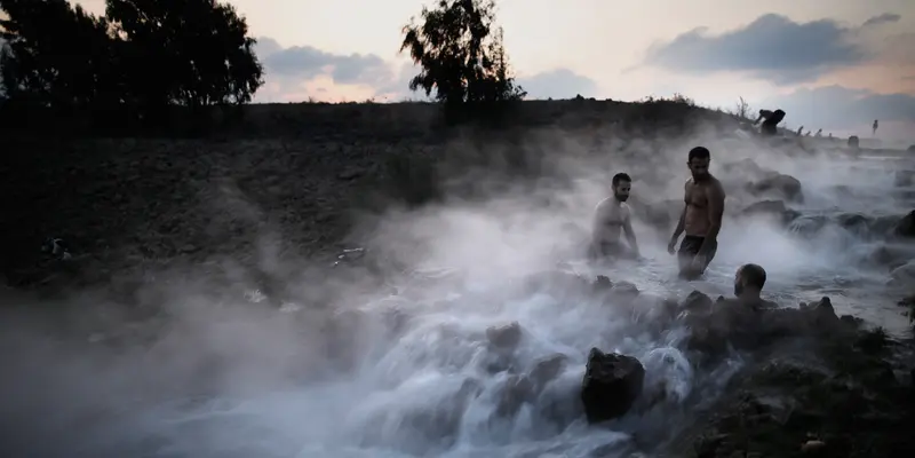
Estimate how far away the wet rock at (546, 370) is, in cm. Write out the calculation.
Edges: (533, 382), (564, 354)
Actual size ≈ 32.1 cm
Size in pixels = √((564 − 533)² + (382 − 354)²) = 42 px
Focal length ≈ 610 px
Distance from the camera = focal length × actual size ÷ size in pixels = 610 × 32.1 ÷ 42 = 466.2 cm
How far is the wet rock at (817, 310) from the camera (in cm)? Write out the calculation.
Edges: (821, 298), (834, 327)
Actual size ≈ 23.6 cm
Size in pixels = √((834 − 821)² + (327 − 298)²) = 32 px
Distance from the camera = focal length × actual size ÷ size in pixels = 610 × 23.6 ÷ 32 = 449.9 cm
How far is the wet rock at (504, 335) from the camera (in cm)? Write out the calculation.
Edges: (486, 334), (522, 334)
Actual size ≈ 30.5 cm
Size in pixels = 522 − 486 = 36 px
Distance from the camera = focal length × actual size ÷ size in pixels = 610 × 30.5 ÷ 36 = 516.8 cm
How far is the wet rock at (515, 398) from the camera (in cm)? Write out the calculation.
Edges: (496, 413), (534, 383)
Actual size ≈ 36.2 cm
Size in pixels = √((534 − 496)² + (413 − 383)²) = 48 px
Distance from the camera = focal length × actual size ÷ size in pixels = 610 × 36.2 ÷ 48 = 460.0 cm
